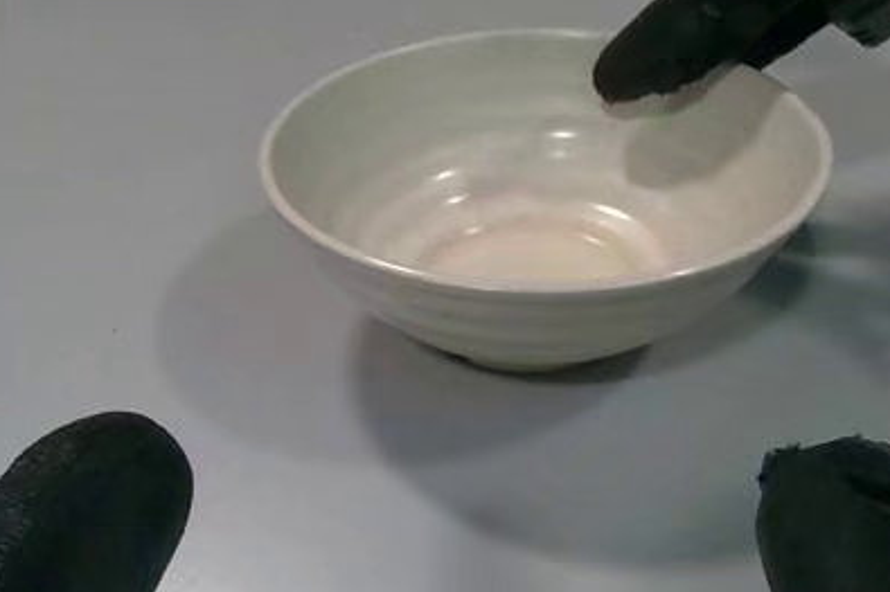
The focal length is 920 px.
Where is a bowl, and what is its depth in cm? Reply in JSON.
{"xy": [530, 226], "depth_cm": 32.0}
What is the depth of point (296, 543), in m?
0.238
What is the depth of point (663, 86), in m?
0.289
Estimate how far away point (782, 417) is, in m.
0.253
